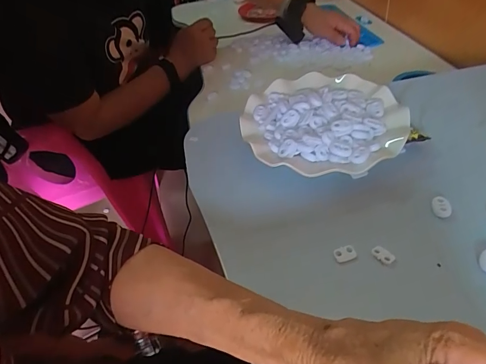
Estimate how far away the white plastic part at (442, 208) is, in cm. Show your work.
Edge pixels: (441, 196), (441, 218)
True size ≈ 2.0 cm
Apparent size = 218 - 196 = 22 px
Focal length ≈ 370 px
Distance from the camera = focal length * true size / apparent size = 370 * 2.0 / 22 = 33.6 cm
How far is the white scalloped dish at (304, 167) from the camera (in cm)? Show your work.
Edge pixels: (239, 122), (410, 127)
True size ≈ 19.3 cm
Apparent size = sqrt((410 - 239)^2 + (127 - 122)^2) = 171 px
Distance from the camera = focal length * true size / apparent size = 370 * 19.3 / 171 = 41.8 cm
